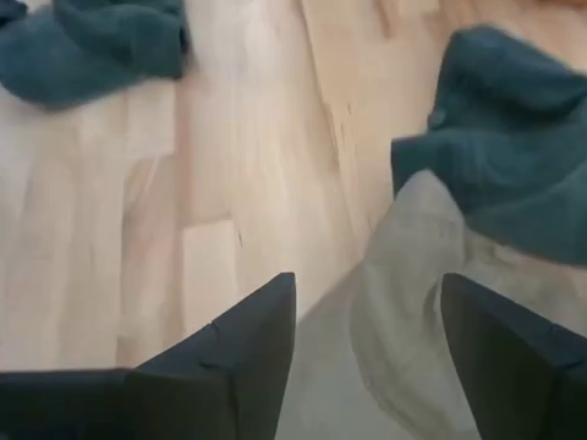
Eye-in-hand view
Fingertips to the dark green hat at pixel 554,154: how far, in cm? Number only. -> 20.4
